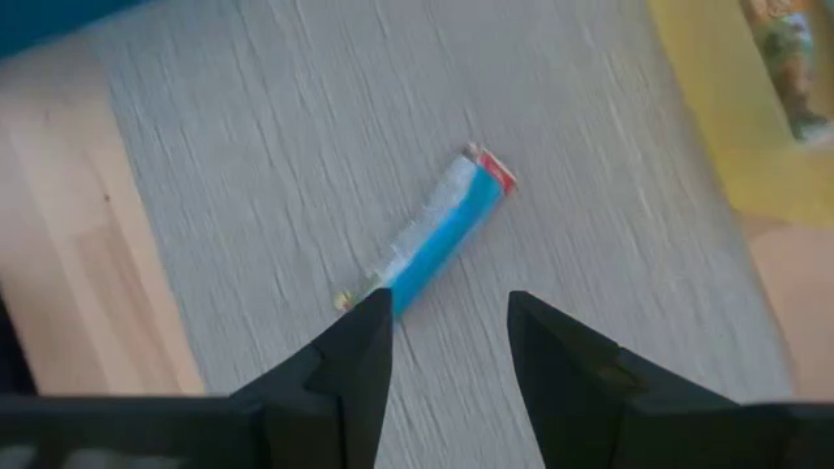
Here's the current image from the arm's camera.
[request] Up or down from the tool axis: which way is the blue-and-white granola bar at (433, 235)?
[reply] Down
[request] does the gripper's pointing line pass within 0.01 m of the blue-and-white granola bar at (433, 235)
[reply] No
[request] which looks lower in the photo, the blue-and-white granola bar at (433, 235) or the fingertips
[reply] The fingertips
